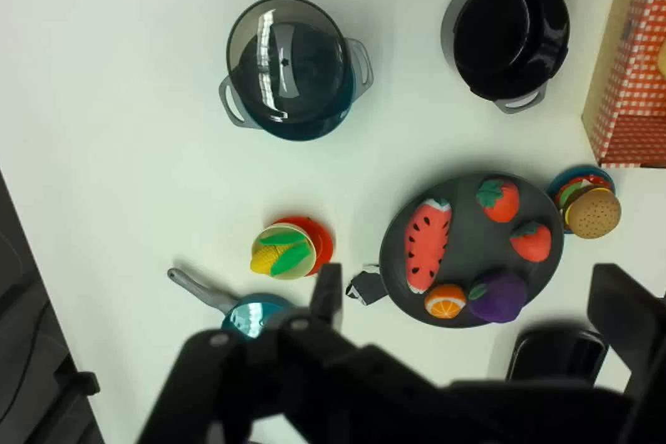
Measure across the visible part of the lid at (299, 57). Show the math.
Real size ~ 11.0 cm
Opposite edges: (229, 71), (345, 48)
Apparent size = sqrt((345 - 229)**2 + (71 - 48)**2) = 118 px
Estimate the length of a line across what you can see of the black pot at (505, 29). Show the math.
Real size ~ 12.3 cm
Opposite edges: (444, 53), (566, 53)
Apparent size = 566 - 444 = 122 px
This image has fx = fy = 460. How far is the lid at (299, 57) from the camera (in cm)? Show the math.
Depth = focal length * real size / apparent size = 460 * 11.0 / 118 = 42.9 cm
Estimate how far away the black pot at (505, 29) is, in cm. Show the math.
Depth = focal length * real size / apparent size = 460 * 12.3 / 122 = 46.4 cm
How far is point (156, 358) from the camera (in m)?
0.706
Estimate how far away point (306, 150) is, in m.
0.561
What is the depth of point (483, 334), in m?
0.741
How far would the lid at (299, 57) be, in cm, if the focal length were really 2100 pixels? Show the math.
Depth = focal length * real size / apparent size = 2100 * 11.0 / 118 = 195.8 cm
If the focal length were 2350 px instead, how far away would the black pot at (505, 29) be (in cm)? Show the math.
Depth = focal length * real size / apparent size = 2350 * 12.3 / 122 = 236.9 cm
